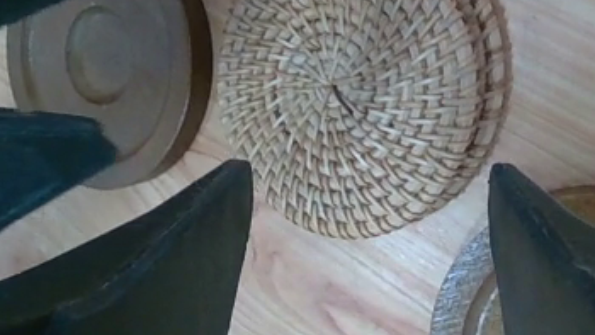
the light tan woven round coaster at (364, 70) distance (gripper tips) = 6.5 centimeters
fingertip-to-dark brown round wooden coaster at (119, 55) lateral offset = left: 10.5 centimeters
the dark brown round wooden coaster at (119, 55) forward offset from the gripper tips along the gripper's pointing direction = 10.2 centimeters
